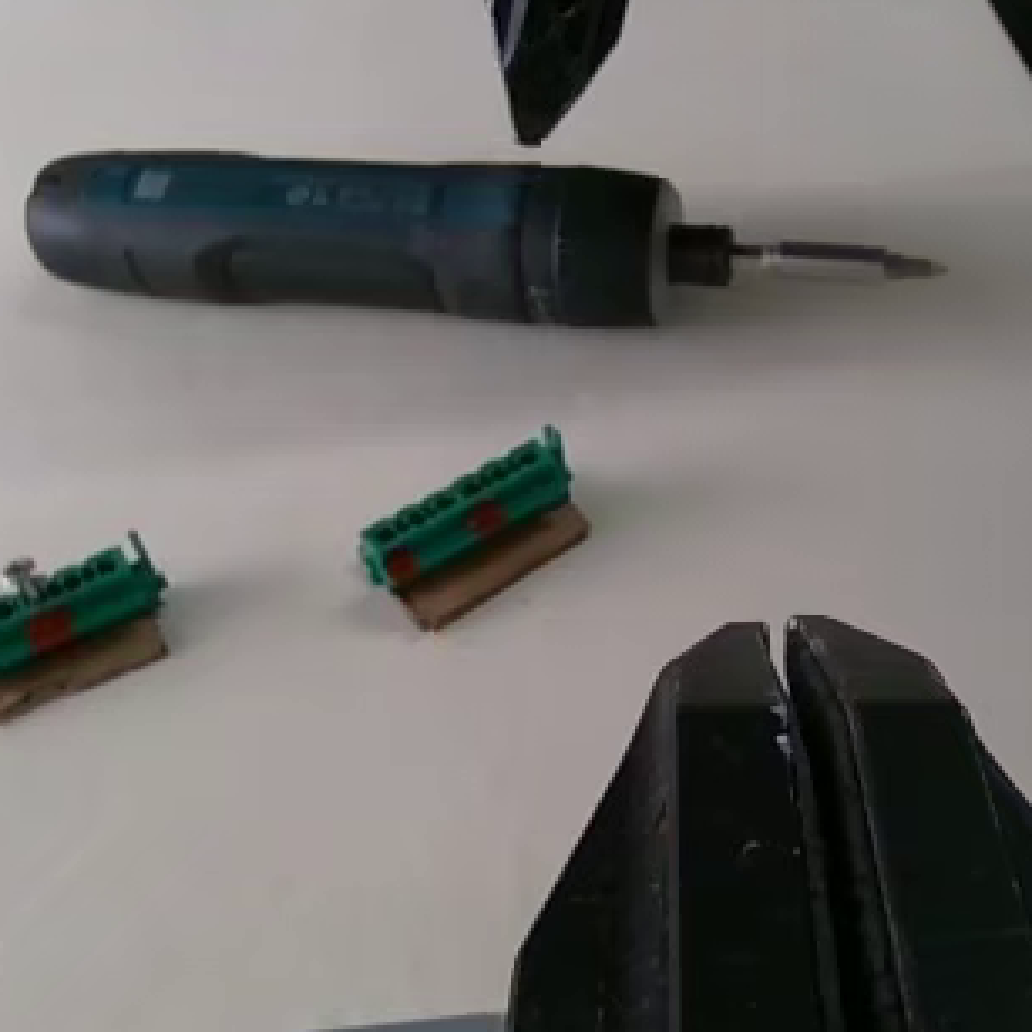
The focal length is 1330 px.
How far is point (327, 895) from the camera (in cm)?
23.3
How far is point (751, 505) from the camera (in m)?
0.288
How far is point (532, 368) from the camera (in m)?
0.324
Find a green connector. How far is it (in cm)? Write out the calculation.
Pixel: (526, 482)
Endpoints: (369, 568), (563, 461)
Size in the image = sqrt((563 - 369)^2 + (568 - 461)^2) = 222 px
Actual size: about 4.6 cm
Depth = focal length * actual size / size in the image = 1330 * 4.6 / 222 = 27.6 cm
